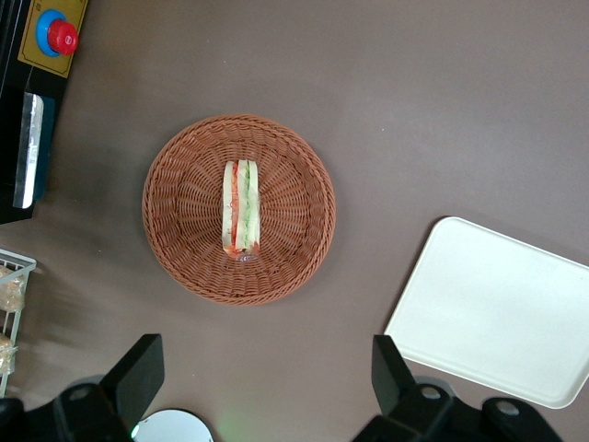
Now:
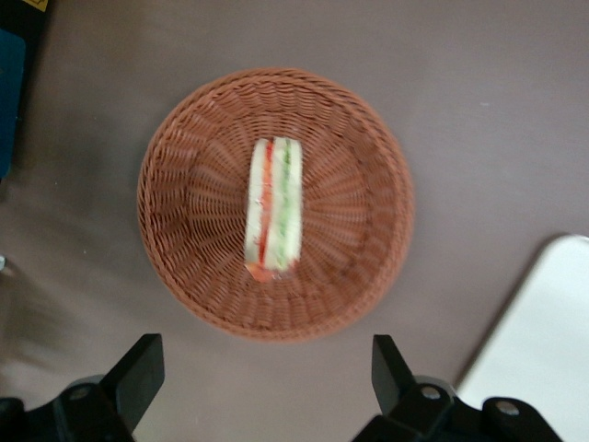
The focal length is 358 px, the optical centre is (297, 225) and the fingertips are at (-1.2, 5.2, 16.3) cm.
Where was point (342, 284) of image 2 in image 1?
[293, 260]
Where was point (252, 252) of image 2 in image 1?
[227, 239]
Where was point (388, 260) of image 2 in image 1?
[322, 241]
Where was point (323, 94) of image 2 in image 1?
[269, 130]
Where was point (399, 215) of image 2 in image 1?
[327, 209]
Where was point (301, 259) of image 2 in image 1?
[261, 243]
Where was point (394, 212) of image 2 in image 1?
[324, 207]
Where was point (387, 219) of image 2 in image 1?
[320, 212]
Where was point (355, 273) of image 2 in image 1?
[302, 252]
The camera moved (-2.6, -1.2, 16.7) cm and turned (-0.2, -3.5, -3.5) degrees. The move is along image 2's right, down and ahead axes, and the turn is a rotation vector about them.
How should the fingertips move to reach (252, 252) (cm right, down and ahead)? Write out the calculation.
Match in image 1: (227, 239)
Lens distortion: small
Corrected for the turn = (227, 239) rotated by (0.2, 3.5, 3.5) degrees = (249, 234)
Parallax in y = 234 - 252 = -18 px
Pixels from centre = 234 - 225 = 9 px
Depth = (focal length × move down - pixels from centre × move ahead) / parallax = (358 × (-1.2) - 9 × 16.7) / (-18) = (-429.6 - 150.3) / (-18) = -579.9 / (-18) = 32.2 cm
Right of the camera = (x - centre x) × depth / focal length = (252 - 297) × 32.2 / 358 = -4.0 cm
Down from the camera = (y - centre y) × depth / focal length = (252 - 225) × 32.2 / 358 = 2.4 cm
Offset = (right, down, depth) - fingertips = (-4.0, 2.4, 32.2) - (-1.2, 5.2, 16.3) = (-2.8, -2.8, 15.9) cm
Between the fingers? no
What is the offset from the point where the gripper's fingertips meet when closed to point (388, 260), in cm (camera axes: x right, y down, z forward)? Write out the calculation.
Match in image 1: (322, 241)
Lens distortion: small
Corrected for the turn = (322, 241) rotated by (0.2, 3.5, 3.5) degrees = (343, 242)
Parallax in x = 343 - 388 = -45 px
Pixels from centre = 343 - 297 = 46 px
Depth = (focal length × move right - pixels from centre × move ahead) / parallax = (358 × (-2.6) - 46 × 16.7) / (-45) = (-930.8 - 768.2) / (-45) = -1699 / (-45) = 37.8 cm
Right of the camera = (x - centre x) × depth / focal length = (388 - 297) × 37.8 / 358 = 9.6 cm
Down from the camera = (y - centre y) × depth / focal length = (260 - 225) × 37.8 / 358 = 3.7 cm
Offset = (right, down, depth) - fingertips = (9.6, 3.7, 37.8) - (-1.2, 5.2, 16.3) = (10.8, -1.5, 21.5) cm
Between the fingers? no
